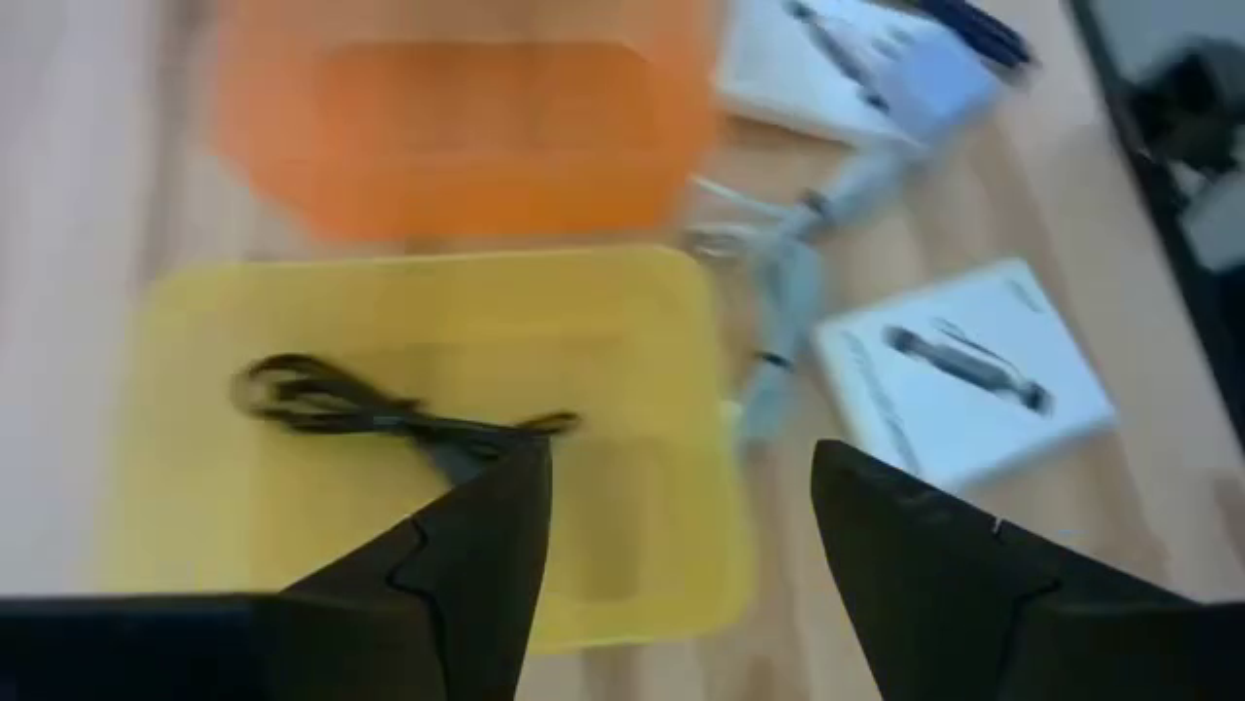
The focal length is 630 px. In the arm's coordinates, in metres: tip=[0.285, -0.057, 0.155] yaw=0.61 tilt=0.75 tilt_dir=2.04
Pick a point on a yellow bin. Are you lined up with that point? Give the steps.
Yellow bin: pixel (512, 337)
Where the gripper would land, going straight down: (606, 553)
Gap right in the picture ~ -0.041 m
Gap up in the picture ~ 0.087 m
Picture right, in the arm's axes = (cos(yaw), sin(yaw)) = (cos(0.61), sin(0.61)) = (0.820, 0.573)
Picture up, in the arm's axes = (-sin(yaw), cos(yaw)) = (-0.573, 0.820)
Move = gap right * picture right + gap up * picture up = -0.041 * (0.820, 0.573) + 0.087 * (-0.573, 0.820) = (-0.083, 0.048) m
Target = tip + move = (0.285, -0.057) + (-0.083, 0.048) = (0.202, -0.009) m
Distance to move = sqrt((-0.083)**2 + 0.048**2) = 0.096 m
Lined up (within 0.02 m)? 0.096 >= 0.02, so no
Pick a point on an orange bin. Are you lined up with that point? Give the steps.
Orange bin: pixel (425, 117)
Where the gripper would land, going straight down: (606, 553)
Gap right in the picture ~ -0.091 m
Gap up in the picture ~ 0.199 m
Picture right, in the arm's axes = (cos(yaw), sin(yaw)) = (cos(0.61), sin(0.61)) = (0.820, 0.573)
Picture up, in the arm's axes = (-sin(yaw), cos(yaw)) = (-0.573, 0.820)
Move = gap right * picture right + gap up * picture up = -0.091 * (0.820, 0.573) + 0.199 * (-0.573, 0.820) = (-0.189, 0.111) m
Target = tip + move = (0.285, -0.057) + (-0.189, 0.111) = (0.096, 0.054) m
Distance to move = sqrt((-0.189)**2 + 0.111**2) = 0.219 m
Lined up (within 0.02 m)? 0.219 >= 0.02, so no
